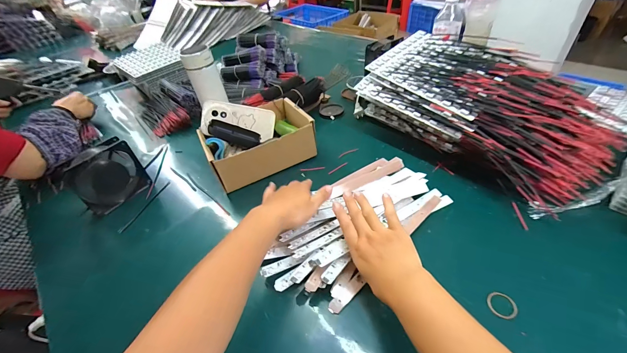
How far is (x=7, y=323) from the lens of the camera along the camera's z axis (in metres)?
0.578

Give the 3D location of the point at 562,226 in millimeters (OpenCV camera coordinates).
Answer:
(397, 80, 443)

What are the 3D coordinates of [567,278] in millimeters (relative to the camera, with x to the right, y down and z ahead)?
(354, 143, 389)

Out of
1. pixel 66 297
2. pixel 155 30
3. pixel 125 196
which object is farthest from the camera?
pixel 155 30

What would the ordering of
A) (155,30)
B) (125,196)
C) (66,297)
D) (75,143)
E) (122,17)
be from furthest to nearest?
(122,17), (155,30), (75,143), (125,196), (66,297)

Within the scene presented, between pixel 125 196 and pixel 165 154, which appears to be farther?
pixel 165 154

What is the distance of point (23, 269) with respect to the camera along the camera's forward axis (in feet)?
2.272

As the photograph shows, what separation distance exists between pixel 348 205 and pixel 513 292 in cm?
25.4

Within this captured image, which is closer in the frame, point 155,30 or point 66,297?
point 66,297

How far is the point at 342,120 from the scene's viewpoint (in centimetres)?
73.4

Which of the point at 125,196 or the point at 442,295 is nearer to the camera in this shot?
the point at 442,295

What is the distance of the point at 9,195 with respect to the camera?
27.66 inches

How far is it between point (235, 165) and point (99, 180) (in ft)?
0.949

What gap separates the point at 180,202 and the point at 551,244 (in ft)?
2.175

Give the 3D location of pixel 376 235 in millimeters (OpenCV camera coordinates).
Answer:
(85, 81, 378)

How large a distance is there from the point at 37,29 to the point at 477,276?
272.0 cm

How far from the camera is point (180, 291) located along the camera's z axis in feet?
0.896

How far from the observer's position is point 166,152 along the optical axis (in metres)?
0.739

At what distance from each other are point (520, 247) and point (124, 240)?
0.669 m

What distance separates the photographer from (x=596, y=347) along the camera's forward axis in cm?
32.3

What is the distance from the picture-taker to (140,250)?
498 millimetres

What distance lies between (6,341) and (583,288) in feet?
3.363

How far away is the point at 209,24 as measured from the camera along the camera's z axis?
1394 millimetres
